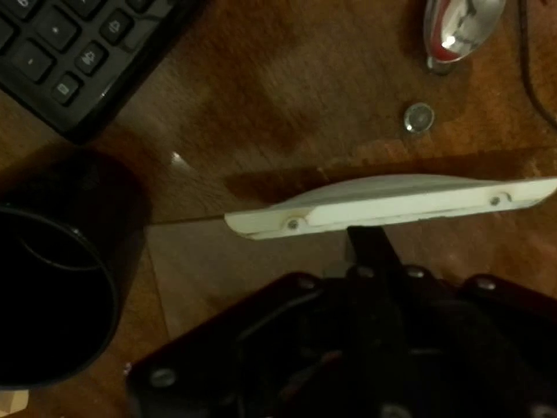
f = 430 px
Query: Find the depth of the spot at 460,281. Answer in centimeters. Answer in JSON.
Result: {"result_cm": 31}
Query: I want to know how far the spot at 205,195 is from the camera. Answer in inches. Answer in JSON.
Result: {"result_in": 10}
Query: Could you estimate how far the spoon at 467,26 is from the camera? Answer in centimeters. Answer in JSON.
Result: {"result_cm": 23}
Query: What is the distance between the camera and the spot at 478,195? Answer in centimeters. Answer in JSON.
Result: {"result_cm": 24}
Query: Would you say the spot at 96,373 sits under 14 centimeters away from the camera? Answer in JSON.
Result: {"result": false}
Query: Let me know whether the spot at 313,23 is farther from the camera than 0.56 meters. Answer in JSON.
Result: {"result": false}
